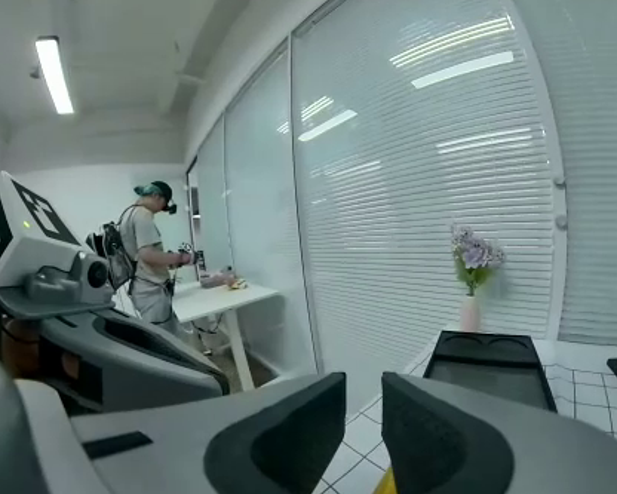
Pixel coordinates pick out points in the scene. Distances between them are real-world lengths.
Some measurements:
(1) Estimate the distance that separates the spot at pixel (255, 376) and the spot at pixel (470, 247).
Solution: about 1.84 m
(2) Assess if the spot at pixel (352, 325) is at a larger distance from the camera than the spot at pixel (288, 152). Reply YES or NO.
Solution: NO
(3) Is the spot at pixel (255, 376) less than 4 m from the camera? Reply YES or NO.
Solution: YES
